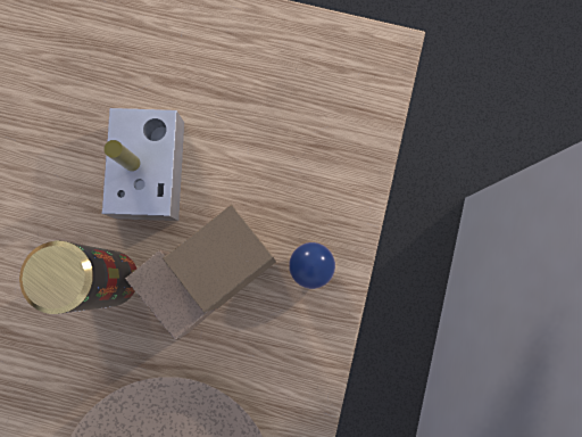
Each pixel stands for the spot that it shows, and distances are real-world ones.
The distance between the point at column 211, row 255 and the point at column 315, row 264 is 101 millimeters.
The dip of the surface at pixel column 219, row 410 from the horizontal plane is 27°.
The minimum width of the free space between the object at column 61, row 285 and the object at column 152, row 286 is 3 millimeters.
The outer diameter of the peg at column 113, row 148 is 15 millimeters.
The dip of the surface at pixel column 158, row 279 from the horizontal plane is 0°.
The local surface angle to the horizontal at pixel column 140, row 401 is 27°.
